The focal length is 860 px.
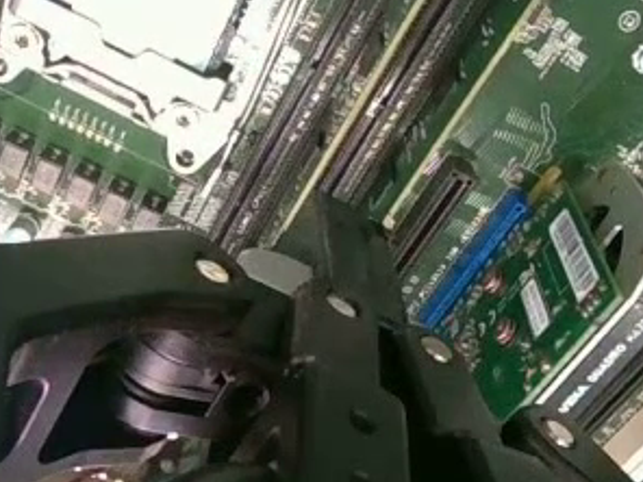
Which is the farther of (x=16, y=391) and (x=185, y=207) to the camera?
(x=185, y=207)

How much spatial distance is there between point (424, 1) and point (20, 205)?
12.9 centimetres

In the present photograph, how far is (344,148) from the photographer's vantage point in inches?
9.36

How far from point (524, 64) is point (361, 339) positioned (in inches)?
5.14

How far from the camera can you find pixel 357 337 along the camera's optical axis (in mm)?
119

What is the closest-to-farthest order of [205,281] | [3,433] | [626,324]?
[3,433]
[205,281]
[626,324]

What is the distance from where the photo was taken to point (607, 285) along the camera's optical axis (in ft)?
0.60

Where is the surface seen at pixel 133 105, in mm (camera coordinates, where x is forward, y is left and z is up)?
(230, 50, 36)

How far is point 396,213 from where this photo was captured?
244mm

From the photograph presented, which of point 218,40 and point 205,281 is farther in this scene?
point 218,40

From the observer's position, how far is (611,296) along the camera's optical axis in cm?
17.8

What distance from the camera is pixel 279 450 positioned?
0.09 m

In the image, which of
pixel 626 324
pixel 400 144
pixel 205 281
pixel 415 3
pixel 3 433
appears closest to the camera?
pixel 3 433

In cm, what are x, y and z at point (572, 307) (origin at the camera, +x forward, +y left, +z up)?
(19.0, -5.5, -1.5)

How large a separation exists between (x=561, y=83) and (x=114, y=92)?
117 mm

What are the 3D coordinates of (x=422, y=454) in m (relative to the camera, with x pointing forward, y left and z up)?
(0.109, -0.013, -0.027)

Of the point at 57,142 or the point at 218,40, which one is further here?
the point at 57,142

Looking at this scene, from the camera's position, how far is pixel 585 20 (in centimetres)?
22.0

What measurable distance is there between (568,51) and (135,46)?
0.11m

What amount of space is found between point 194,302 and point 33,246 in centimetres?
2.2

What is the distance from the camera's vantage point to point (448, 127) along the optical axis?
0.22 m

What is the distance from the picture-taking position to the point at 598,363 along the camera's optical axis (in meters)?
0.19

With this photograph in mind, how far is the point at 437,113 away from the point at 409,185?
2.1 cm
